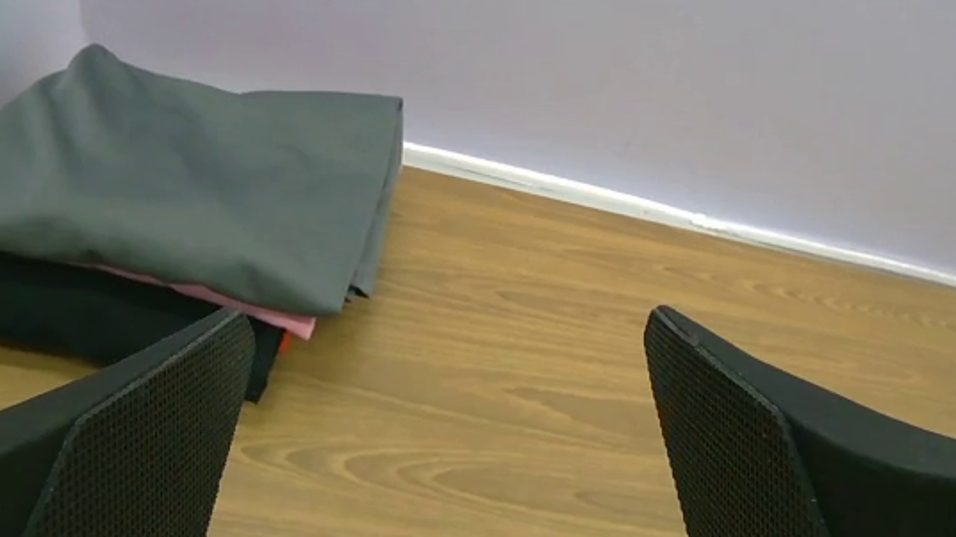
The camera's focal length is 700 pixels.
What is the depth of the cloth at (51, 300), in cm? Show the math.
True size ≈ 5.4 cm
Opposite edges: (40, 349), (60, 264)
Size in the image = √((60 - 40)² + (349 - 264)²) = 87 px
Distance = focal length · true size / size in the image = 700 · 5.4 / 87 = 43.4 cm
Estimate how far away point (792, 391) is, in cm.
9.6
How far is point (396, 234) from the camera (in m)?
0.59
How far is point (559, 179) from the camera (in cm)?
71.0
